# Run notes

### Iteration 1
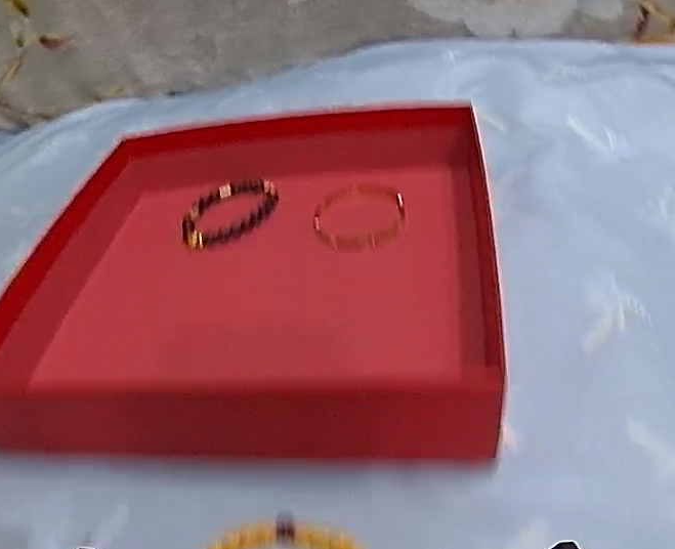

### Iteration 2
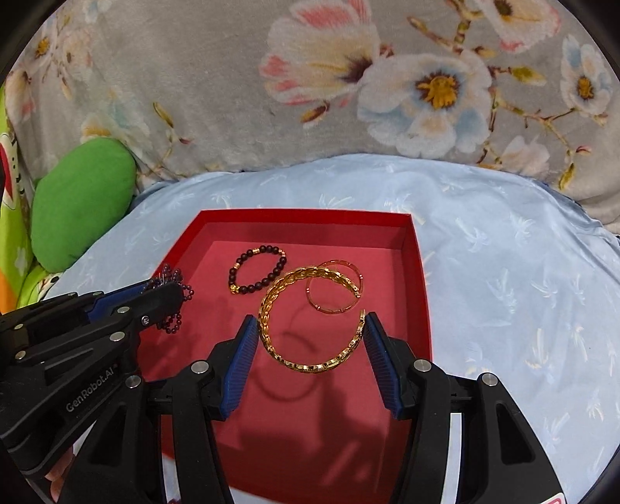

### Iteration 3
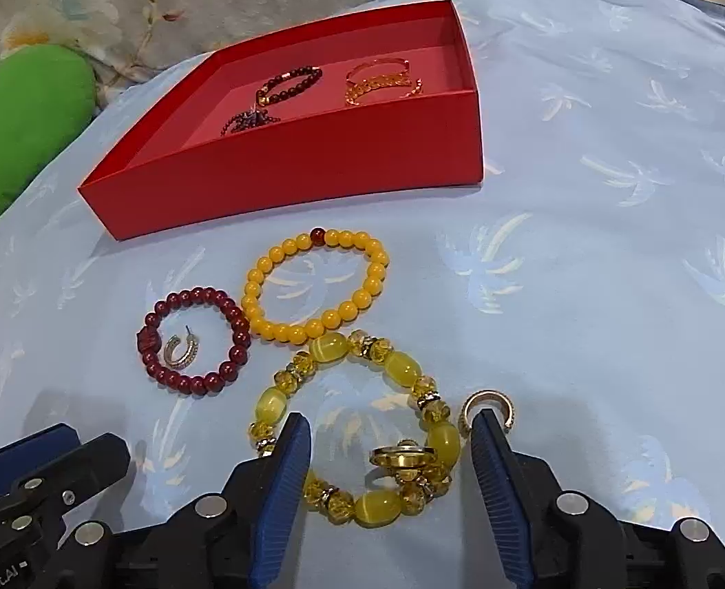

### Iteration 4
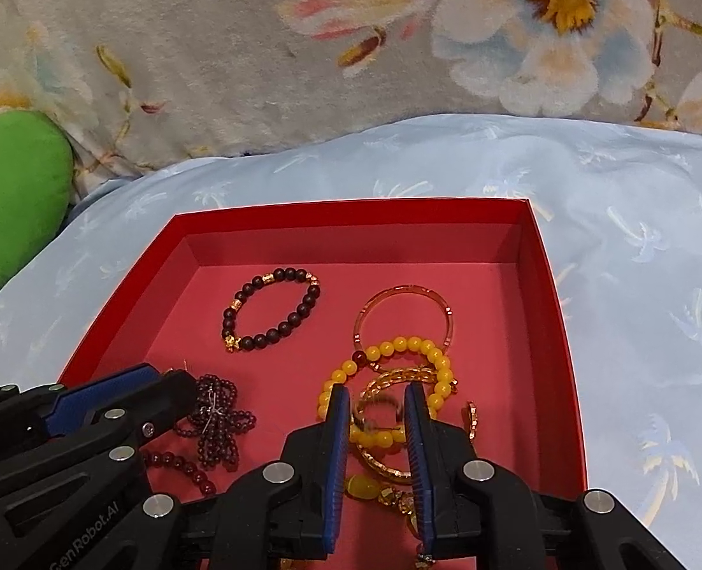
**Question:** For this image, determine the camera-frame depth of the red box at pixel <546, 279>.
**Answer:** 16.3 centimetres

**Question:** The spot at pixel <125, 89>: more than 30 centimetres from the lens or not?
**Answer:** Yes

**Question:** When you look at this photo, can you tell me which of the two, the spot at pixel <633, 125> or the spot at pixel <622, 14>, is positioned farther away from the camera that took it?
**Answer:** The spot at pixel <633, 125>

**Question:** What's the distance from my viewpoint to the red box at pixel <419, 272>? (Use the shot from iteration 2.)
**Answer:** 17.2 centimetres

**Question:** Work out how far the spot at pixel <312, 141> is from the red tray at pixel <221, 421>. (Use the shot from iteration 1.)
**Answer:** 23.7 centimetres

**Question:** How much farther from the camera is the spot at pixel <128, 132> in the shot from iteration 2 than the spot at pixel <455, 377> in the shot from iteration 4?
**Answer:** 17.7 centimetres

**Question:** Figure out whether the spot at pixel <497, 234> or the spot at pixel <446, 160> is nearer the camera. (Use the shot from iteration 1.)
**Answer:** The spot at pixel <497, 234>

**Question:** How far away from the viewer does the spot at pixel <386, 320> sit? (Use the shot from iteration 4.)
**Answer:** 22.3 centimetres

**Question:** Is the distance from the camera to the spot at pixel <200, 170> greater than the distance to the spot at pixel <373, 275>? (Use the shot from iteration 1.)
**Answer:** Yes

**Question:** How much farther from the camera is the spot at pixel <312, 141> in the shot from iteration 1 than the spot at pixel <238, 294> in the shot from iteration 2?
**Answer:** 18.2 centimetres

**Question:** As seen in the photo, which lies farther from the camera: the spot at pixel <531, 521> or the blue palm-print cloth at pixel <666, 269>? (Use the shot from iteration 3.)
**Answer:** The blue palm-print cloth at pixel <666, 269>

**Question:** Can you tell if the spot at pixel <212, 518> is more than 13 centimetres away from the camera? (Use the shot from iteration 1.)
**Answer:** Yes

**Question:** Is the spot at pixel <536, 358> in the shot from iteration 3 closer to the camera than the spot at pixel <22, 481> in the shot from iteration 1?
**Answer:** Yes

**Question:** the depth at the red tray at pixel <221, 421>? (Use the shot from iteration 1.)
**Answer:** 22.9 centimetres

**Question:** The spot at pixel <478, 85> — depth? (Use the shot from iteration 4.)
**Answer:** 34.2 centimetres

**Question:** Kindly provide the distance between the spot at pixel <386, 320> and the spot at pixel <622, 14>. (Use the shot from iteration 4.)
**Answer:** 34.9 centimetres

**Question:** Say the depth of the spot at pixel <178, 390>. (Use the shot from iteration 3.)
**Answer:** 17.0 centimetres

